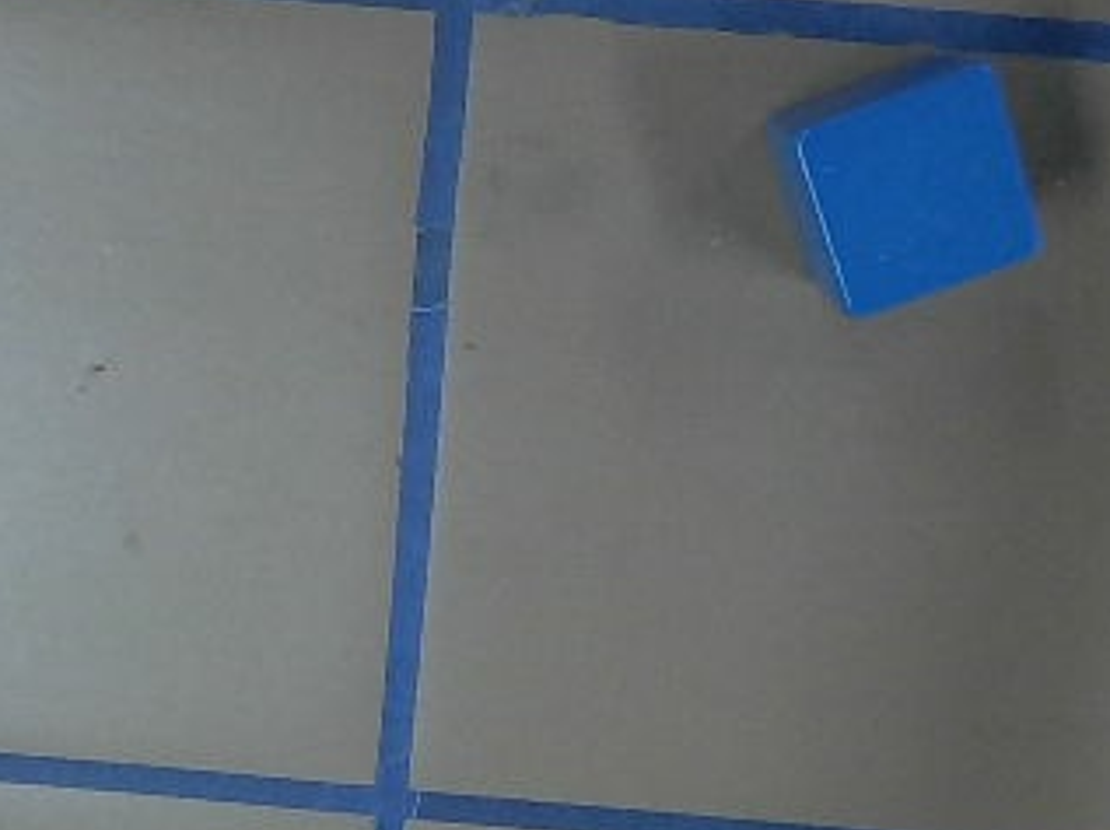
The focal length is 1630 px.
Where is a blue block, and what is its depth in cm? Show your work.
Pixel: (901, 169)
Opposite edges: (798, 216), (1016, 154)
Size in pixels = sqrt((1016 - 798)^2 + (216 - 154)^2) = 227 px
Real size: about 5.3 cm
Depth = focal length * real size / size in pixels = 1630 * 5.3 / 227 = 38.1 cm
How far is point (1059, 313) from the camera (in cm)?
45.0
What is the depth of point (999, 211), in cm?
39.4
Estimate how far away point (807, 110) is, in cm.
41.4
